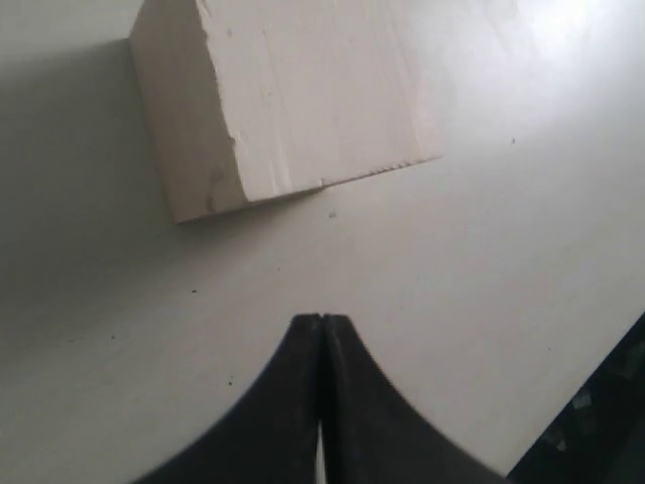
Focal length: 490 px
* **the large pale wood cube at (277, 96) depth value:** 14 centimeters
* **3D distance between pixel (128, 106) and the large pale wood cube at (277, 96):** 9 centimeters
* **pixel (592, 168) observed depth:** 36 centimeters
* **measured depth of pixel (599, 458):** 33 centimeters
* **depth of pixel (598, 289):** 35 centimeters
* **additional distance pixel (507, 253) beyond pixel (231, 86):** 17 centimeters
